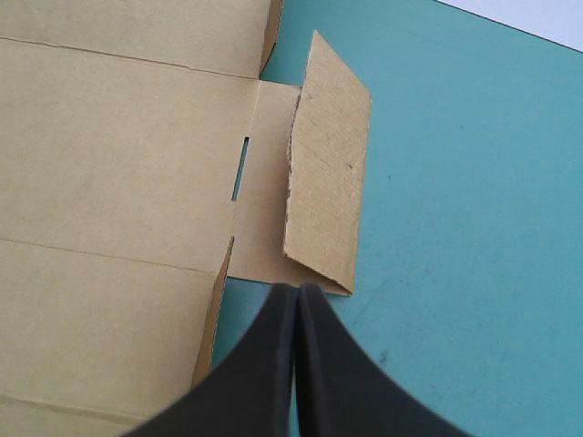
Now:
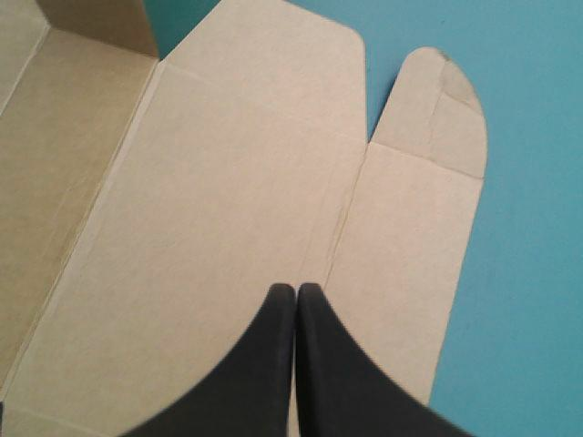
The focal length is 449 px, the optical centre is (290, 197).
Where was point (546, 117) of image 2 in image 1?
[578, 217]
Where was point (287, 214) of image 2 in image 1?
hidden
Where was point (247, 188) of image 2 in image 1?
hidden
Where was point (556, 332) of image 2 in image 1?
out of view
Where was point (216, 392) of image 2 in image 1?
on the gripper
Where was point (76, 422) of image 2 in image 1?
out of view
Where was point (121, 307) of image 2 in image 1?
out of view
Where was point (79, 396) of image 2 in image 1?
out of view
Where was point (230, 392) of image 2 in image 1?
on the gripper
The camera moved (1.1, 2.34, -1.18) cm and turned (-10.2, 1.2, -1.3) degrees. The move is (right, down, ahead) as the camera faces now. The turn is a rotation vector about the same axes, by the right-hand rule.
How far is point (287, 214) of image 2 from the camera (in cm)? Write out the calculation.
Match in image 1: hidden, so can't triangulate
Depth: about 36.0 cm
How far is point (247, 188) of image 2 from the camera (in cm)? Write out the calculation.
Match in image 1: hidden, so can't triangulate
Depth: about 36.1 cm
